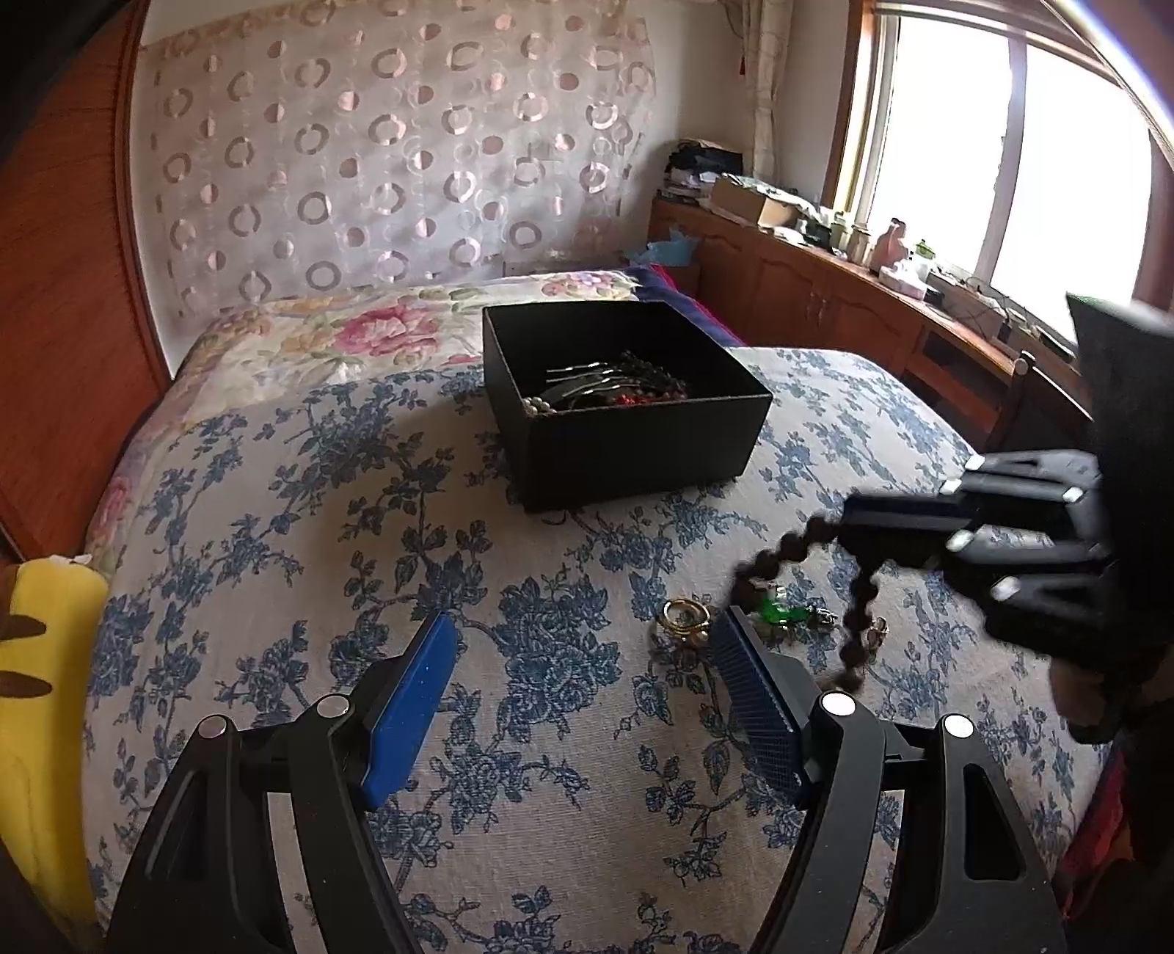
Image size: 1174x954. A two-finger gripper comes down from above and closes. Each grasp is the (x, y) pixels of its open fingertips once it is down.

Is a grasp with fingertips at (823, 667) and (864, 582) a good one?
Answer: Yes

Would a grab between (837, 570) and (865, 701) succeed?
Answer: Yes

